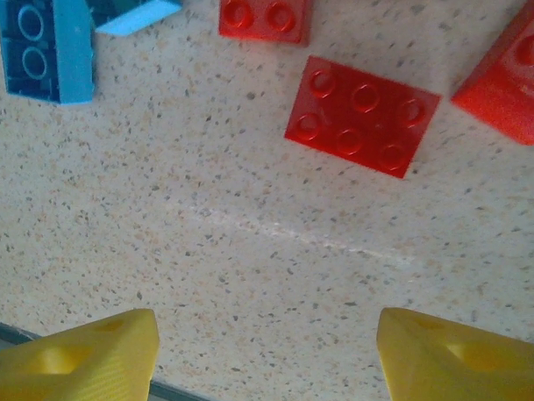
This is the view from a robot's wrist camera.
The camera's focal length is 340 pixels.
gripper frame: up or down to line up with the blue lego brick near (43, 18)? Up.
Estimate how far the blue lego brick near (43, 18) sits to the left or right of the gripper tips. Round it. 9 centimetres to the left.
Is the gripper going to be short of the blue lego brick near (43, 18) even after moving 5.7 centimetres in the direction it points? Yes.
